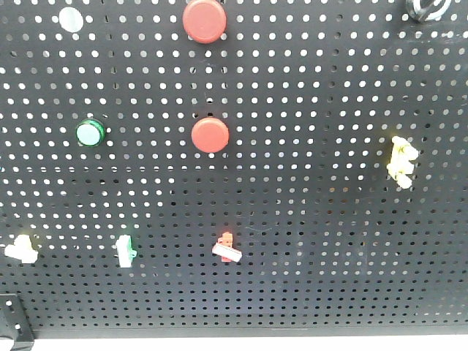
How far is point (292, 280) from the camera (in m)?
0.489
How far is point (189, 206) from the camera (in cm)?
43.3
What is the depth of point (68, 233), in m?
0.451
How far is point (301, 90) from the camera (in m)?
0.373
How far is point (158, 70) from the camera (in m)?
0.362
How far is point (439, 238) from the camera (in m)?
0.460
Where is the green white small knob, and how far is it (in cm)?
(126, 253), 44.2 cm
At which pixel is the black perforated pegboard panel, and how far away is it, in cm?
(168, 167), 41.0 cm
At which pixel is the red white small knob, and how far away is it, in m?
(224, 248), 0.446 m
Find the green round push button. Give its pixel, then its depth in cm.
(90, 132), 37.8 cm
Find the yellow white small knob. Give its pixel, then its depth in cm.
(23, 249), 44.7 cm
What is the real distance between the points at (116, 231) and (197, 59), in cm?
23.3
